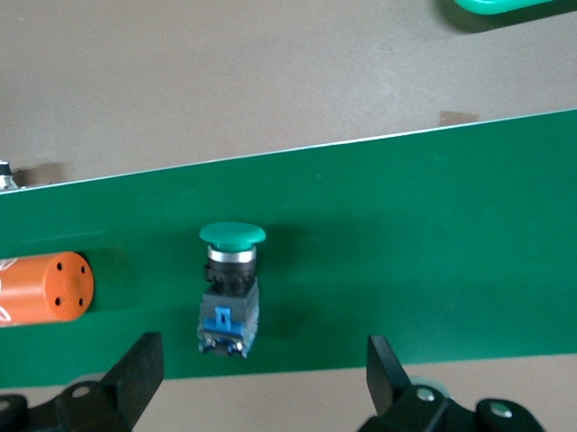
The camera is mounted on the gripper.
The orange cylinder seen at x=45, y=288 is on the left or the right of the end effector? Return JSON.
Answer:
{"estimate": "left"}
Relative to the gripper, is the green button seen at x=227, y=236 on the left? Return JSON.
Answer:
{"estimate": true}
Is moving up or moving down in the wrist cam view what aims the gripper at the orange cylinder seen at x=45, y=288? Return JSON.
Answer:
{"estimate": "up"}
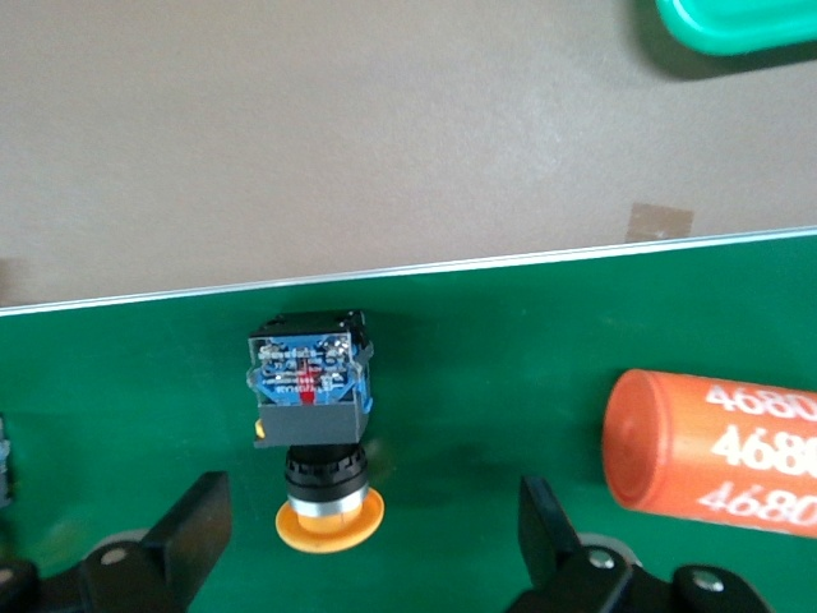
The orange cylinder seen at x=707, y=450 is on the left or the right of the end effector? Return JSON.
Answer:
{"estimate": "right"}
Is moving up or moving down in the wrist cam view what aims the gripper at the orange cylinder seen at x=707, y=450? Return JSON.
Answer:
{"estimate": "up"}
